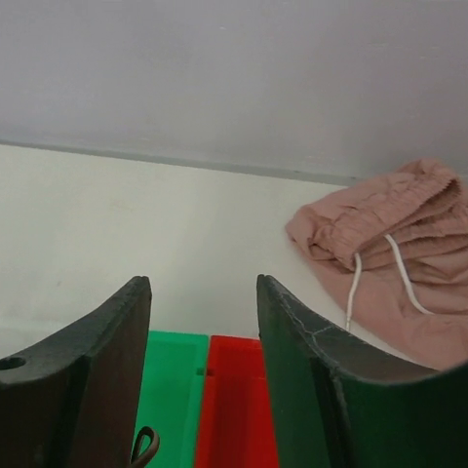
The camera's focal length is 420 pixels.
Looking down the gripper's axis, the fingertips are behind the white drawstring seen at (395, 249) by 7.5 in.
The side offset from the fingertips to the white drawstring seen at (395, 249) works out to 8.0 in to the right.
